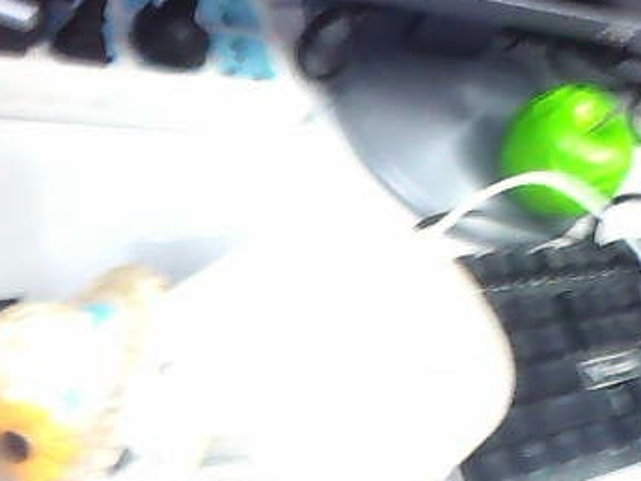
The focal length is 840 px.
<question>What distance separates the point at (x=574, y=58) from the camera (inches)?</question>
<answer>The point at (x=574, y=58) sits about 26.4 inches away.</answer>
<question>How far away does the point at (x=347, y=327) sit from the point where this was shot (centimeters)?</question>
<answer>It's 31.9 centimeters away.</answer>
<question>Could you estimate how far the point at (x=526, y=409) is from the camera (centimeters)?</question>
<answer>The camera is 41.2 centimeters from the point at (x=526, y=409).</answer>
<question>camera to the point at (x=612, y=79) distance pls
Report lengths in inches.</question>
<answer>Roughly 26.8 inches.</answer>
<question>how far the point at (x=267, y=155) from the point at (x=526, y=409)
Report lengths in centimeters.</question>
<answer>Looks like 20.1 centimeters.</answer>
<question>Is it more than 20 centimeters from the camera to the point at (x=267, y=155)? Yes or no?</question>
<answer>yes</answer>
